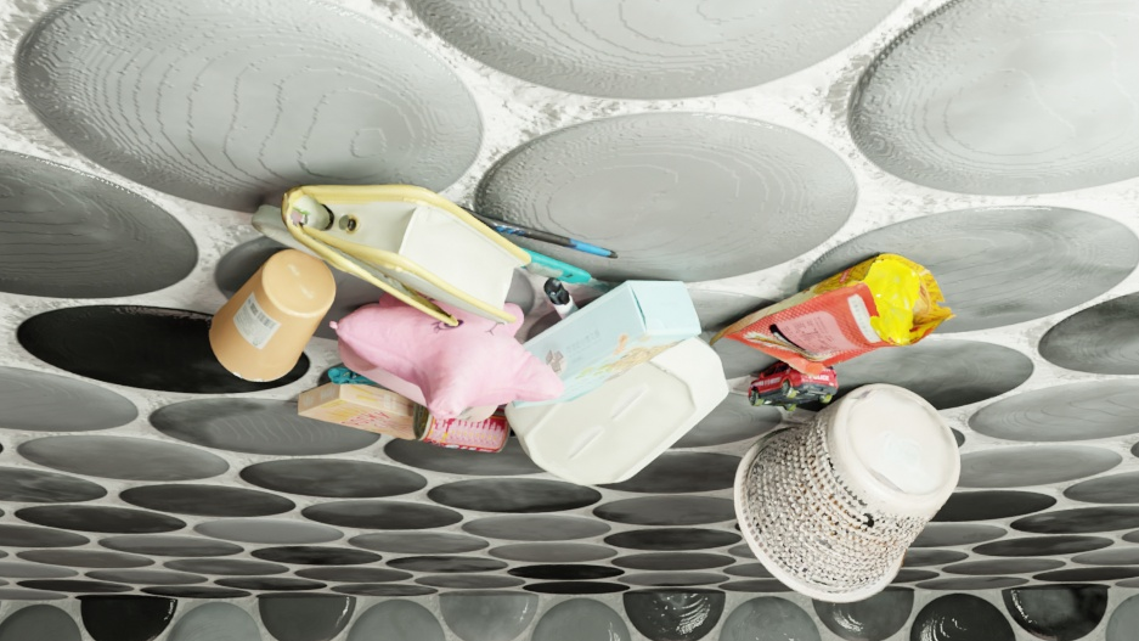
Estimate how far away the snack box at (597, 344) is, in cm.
96.3
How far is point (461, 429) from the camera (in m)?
1.188
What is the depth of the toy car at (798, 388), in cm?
114.5
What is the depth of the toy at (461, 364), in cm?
89.1
